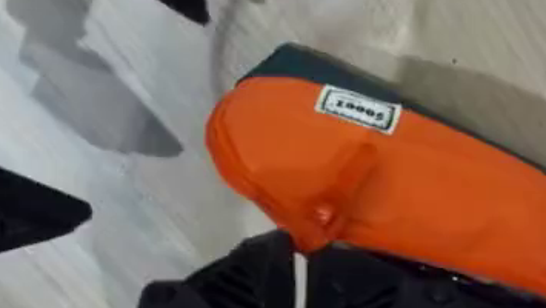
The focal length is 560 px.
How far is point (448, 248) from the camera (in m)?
0.22
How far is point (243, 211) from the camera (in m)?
0.34
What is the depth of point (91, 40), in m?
0.31
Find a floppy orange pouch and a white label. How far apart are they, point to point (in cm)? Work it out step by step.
Floppy orange pouch: at (366, 174), depth ≈ 23.1 cm
White label: at (366, 111), depth ≈ 25.2 cm
Difference across the image ≈ 3.0 cm
Depth difference = 25.2 − 23.1 = 2.1 cm
Total distance = √(difference across the image² + depth difference²) = √(3.0² + 2.1²) = 3.7 cm
